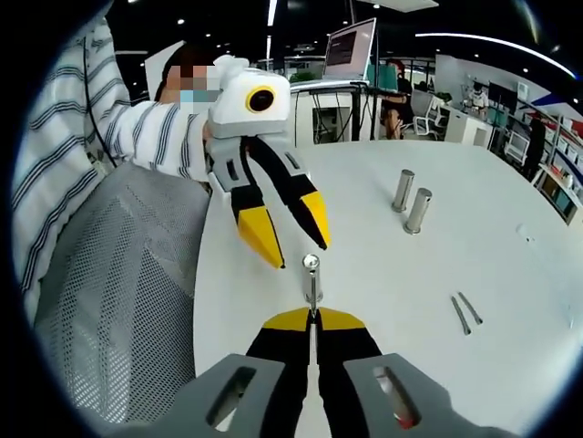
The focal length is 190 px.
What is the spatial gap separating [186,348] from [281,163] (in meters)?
0.234

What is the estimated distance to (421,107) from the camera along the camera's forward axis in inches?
74.57

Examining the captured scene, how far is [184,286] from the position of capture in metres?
0.221

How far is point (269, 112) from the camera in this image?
15.2cm

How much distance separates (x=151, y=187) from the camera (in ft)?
0.764

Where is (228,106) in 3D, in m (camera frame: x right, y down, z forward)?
(-0.062, -0.096, 0.130)

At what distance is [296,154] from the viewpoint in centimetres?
18.4

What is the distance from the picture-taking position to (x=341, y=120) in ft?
6.619

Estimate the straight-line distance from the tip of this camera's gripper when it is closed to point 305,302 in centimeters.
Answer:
5.8

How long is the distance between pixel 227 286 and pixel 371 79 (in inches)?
76.83

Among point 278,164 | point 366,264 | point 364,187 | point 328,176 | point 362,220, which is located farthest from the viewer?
point 328,176

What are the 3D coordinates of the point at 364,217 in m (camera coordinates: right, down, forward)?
(0.088, -0.008, 0.267)

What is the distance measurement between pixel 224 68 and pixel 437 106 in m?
3.602

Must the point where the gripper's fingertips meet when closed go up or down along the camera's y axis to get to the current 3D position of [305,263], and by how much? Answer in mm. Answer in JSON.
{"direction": "up", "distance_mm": 32}

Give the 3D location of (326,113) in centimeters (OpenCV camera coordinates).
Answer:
(30.9, -146.7, 228.8)

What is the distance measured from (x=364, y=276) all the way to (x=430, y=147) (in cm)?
54.5

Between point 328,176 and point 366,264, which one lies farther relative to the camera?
point 328,176

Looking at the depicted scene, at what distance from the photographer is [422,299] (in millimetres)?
167

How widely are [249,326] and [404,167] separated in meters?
0.421

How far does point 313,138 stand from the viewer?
2.065 meters

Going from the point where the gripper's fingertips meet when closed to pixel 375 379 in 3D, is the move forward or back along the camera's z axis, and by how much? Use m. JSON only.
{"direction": "back", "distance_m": 0.082}

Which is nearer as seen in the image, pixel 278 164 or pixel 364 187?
pixel 278 164

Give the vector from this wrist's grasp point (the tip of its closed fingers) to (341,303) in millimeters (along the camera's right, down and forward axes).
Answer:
(33, 17, 52)

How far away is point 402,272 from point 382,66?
1824 mm

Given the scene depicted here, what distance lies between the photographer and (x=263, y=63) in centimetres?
344.8

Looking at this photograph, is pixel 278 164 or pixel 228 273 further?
pixel 228 273

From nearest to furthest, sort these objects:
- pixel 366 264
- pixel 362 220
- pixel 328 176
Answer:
pixel 366 264 → pixel 362 220 → pixel 328 176
